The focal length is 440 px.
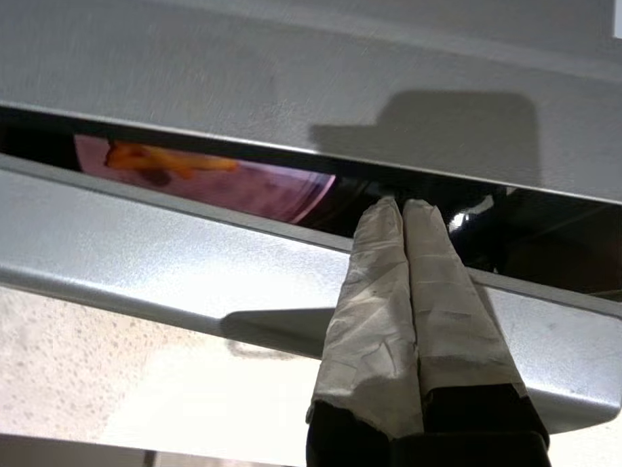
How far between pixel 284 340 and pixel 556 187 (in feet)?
0.33

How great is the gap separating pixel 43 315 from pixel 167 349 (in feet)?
0.37

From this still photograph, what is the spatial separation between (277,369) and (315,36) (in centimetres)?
30.7

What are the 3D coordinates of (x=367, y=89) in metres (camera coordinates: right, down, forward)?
(0.019, -0.048, 0.148)

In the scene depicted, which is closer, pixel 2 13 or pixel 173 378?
pixel 2 13

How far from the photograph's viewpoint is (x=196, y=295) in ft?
0.44

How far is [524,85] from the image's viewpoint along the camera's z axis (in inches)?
5.89

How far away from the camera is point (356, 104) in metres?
0.15

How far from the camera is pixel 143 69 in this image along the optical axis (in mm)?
143

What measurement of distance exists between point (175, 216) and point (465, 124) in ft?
0.32

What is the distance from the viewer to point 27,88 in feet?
0.46

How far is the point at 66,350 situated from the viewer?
405mm

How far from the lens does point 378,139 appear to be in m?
0.14

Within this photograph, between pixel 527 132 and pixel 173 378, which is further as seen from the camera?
pixel 173 378

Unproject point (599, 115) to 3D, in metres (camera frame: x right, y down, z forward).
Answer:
(0.102, -0.042, 0.147)

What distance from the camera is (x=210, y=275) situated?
0.441ft

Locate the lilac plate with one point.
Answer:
[248, 189]

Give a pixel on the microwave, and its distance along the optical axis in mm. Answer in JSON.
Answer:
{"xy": [329, 73], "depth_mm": 148}
